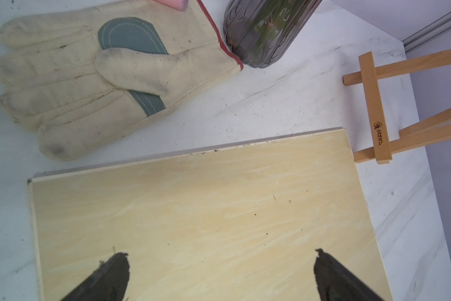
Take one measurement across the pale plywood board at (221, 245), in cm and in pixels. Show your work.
True size: about 45.8 cm
Endpoints: (41, 275), (370, 221)
Apparent size = sqrt((370 - 41)^2 + (275 - 221)^2) = 333 px
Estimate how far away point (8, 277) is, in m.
0.152
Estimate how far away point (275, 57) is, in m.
0.281
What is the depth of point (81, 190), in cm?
18.1
